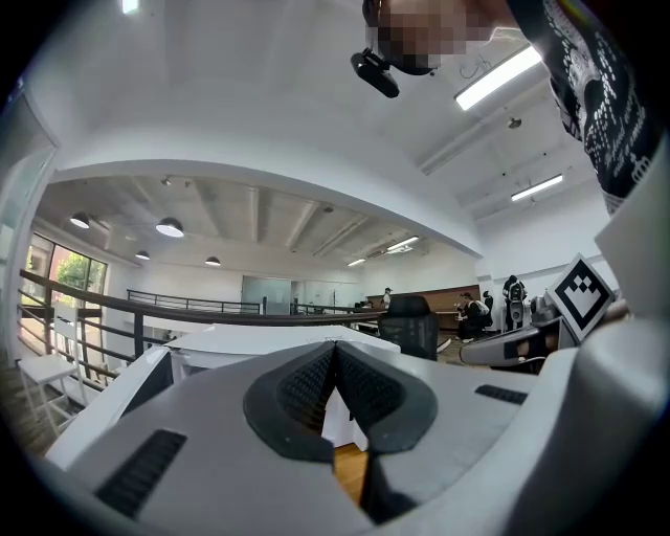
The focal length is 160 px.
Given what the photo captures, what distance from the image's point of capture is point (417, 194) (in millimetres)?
2271

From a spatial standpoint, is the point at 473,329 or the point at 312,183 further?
the point at 473,329

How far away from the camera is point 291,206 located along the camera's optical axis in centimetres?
423.4

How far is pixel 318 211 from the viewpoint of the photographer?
4.38 m

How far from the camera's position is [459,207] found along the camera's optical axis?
3.09 m

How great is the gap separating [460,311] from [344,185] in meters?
4.08

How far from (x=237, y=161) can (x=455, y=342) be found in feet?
15.96

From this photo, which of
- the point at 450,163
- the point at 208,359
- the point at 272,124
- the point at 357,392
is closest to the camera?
the point at 357,392

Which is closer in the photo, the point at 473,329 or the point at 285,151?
the point at 285,151

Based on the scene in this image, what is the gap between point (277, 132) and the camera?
1.35m

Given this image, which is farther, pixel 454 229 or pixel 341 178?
pixel 454 229

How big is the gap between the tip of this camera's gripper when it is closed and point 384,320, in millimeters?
1285

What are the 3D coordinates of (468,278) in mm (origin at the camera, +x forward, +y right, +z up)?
(3622, 3728, -406)

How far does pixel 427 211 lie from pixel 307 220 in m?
3.33

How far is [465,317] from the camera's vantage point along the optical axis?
3.09m

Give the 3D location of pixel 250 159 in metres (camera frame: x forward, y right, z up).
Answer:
(1.161, -0.748, 0.938)

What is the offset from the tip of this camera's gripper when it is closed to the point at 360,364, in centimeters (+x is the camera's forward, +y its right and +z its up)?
(-3.2, 0.6, -0.2)

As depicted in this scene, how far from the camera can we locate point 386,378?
6.3 cm

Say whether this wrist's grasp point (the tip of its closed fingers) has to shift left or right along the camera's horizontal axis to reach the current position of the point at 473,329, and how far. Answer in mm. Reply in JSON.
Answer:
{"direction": "right", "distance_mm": 3262}

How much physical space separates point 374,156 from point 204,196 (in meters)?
4.07

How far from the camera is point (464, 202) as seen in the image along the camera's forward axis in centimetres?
314.9

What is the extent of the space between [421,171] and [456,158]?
2.578 feet

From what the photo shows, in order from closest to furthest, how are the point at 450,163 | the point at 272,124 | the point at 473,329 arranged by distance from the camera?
1. the point at 272,124
2. the point at 450,163
3. the point at 473,329

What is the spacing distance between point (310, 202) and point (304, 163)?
103.61 inches

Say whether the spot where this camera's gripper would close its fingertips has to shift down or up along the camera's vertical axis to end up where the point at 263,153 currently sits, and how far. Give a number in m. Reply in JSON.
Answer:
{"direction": "up", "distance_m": 1.097}

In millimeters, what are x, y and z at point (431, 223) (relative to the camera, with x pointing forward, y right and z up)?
(2268, 1563, 661)

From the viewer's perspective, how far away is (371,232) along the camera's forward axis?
16.988 feet
